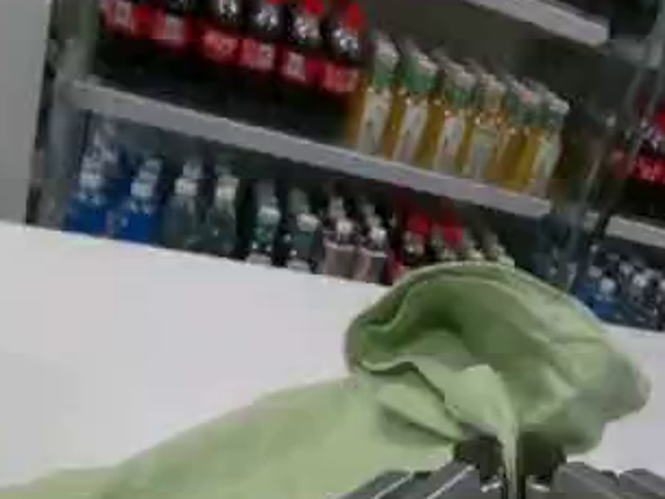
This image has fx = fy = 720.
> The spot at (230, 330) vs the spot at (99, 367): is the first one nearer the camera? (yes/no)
No
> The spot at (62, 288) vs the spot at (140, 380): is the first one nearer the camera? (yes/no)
No
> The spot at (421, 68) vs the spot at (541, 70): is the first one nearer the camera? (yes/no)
Yes
